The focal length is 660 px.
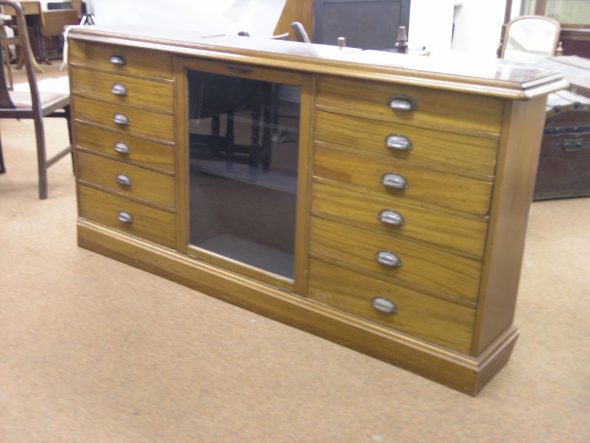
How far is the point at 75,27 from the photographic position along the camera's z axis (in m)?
2.44

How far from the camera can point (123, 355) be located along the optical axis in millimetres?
1945

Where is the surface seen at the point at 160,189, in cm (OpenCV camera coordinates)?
(-48, -11, 236)

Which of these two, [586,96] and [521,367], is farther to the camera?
[586,96]

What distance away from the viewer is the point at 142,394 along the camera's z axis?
5.79ft

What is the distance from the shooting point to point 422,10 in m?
4.71

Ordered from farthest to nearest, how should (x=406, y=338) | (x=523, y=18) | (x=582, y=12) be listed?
1. (x=582, y=12)
2. (x=523, y=18)
3. (x=406, y=338)

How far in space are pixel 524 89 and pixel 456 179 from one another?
28cm

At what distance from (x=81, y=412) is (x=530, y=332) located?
1.39 m

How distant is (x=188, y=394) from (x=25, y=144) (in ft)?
9.57

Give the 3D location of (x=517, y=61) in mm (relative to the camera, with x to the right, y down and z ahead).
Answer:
(649, -465, 1915)

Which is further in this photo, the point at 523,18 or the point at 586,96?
the point at 523,18

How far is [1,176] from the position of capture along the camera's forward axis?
3.54 meters

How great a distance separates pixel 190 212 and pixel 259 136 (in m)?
0.41

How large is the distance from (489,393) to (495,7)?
205 inches

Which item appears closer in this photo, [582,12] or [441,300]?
[441,300]

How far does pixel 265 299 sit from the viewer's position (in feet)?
7.09

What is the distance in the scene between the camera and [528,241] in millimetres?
2832

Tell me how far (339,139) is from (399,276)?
0.42m

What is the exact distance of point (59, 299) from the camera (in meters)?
2.26

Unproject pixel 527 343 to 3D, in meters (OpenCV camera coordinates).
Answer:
(0.73, 0.38, 2.07)

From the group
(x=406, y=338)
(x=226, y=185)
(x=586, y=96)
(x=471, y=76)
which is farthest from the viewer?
(x=586, y=96)

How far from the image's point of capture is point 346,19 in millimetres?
4285
